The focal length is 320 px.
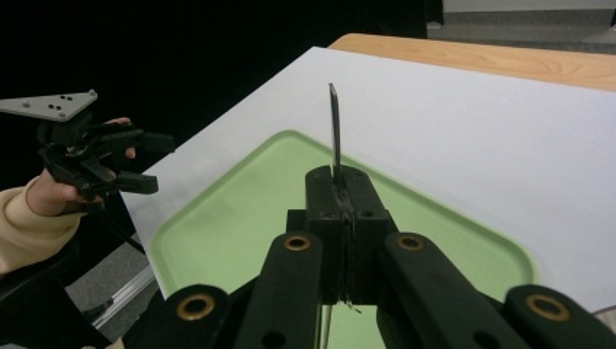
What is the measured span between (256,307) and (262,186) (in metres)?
0.391

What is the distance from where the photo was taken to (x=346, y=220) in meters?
0.083

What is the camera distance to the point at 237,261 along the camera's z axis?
368mm

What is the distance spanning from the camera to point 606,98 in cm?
33.3

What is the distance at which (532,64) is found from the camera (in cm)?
43.8

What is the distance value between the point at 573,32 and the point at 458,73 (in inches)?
56.72

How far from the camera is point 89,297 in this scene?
1.377 m

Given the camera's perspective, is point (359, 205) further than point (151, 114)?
No

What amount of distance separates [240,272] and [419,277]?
1.058 feet

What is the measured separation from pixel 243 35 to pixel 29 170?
0.796 meters

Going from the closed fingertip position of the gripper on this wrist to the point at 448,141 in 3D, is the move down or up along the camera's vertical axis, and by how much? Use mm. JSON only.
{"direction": "up", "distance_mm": 45}

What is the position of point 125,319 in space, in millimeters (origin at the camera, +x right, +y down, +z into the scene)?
(-731, 584, 1261)

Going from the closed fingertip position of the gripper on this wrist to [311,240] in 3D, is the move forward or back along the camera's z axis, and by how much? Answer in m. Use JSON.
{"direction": "back", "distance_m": 0.040}

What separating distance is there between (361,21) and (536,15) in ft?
2.865

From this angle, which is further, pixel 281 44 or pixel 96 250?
pixel 96 250

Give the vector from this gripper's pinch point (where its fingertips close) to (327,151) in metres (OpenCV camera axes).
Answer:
(0.019, -0.037, 0.318)

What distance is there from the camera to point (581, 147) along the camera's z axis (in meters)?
0.306

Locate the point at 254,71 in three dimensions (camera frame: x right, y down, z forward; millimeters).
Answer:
(-201, -391, 1208)

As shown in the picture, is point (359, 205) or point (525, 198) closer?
point (359, 205)

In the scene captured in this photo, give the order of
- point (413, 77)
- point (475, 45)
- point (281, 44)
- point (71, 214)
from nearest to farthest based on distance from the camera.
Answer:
point (71, 214)
point (413, 77)
point (475, 45)
point (281, 44)

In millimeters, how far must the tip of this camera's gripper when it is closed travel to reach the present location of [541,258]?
239

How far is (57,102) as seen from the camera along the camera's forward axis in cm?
33.8

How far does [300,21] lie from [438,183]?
109.0 centimetres

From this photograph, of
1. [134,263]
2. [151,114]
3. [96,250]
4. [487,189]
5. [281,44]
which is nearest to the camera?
[487,189]

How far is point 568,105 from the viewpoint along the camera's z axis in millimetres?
344

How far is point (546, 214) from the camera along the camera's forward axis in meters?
0.276

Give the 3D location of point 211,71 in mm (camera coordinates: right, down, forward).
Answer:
(-339, -360, 1113)
